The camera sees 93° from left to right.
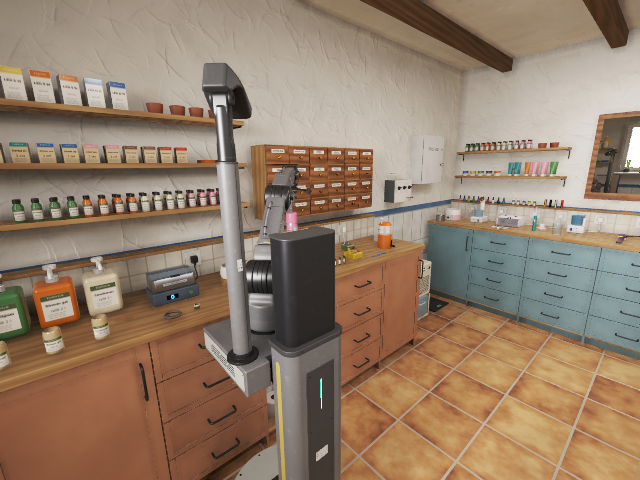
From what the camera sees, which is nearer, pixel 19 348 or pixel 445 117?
pixel 19 348

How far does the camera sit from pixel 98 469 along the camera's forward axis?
1100 mm

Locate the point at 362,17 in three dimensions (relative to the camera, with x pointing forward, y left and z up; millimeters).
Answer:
(2140, -301, 1575)

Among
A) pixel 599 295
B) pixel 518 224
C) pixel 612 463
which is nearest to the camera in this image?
pixel 612 463

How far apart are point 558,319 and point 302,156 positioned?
8.516 feet

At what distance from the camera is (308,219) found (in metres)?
2.266

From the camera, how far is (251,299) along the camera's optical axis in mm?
981

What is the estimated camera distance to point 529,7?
2037 millimetres

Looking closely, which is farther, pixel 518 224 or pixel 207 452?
pixel 518 224

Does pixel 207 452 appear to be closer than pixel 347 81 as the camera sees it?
Yes

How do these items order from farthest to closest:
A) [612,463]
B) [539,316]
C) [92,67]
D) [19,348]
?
[539,316] > [612,463] > [92,67] > [19,348]

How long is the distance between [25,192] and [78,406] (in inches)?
34.96

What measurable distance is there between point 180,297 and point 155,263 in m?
0.294

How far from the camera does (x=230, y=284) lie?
0.794 metres

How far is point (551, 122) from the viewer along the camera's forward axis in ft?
9.419

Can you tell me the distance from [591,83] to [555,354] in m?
2.329

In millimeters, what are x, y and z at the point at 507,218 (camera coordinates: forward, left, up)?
(2999, -1860, 213)

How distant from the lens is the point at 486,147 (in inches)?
125.93

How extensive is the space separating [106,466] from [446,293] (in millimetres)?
3177

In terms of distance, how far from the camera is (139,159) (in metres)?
1.494

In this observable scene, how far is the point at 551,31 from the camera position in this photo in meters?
2.410

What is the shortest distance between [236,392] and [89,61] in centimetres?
162.2

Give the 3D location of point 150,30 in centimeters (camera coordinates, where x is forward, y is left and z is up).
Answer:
(143.7, 80.5, 99.6)
